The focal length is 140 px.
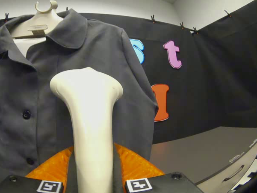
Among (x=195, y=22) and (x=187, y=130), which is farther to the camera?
(x=195, y=22)

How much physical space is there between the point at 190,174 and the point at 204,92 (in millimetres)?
1258

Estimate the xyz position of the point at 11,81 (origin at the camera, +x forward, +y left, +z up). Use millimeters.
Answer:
(188, 211, 29)

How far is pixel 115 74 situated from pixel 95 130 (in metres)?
0.17

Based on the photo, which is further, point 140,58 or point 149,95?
point 140,58

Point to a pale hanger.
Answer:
(40, 24)

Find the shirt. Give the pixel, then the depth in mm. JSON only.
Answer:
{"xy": [10, 107], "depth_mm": 180}

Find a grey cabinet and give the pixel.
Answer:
(211, 159)

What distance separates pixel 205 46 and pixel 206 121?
0.92 meters

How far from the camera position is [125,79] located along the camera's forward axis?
0.875ft

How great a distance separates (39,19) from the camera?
0.25 meters

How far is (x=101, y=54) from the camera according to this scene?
10.39 inches

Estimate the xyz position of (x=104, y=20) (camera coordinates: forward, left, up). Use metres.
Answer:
(1.081, 0.175, 0.791)

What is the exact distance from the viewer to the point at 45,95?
21.0 cm

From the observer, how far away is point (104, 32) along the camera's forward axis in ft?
0.94

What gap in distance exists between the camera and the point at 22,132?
0.587ft

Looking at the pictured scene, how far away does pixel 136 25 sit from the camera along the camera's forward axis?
1.16m

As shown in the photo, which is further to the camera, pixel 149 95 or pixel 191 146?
pixel 191 146

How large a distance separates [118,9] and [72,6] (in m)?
0.65

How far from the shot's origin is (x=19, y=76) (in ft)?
0.64
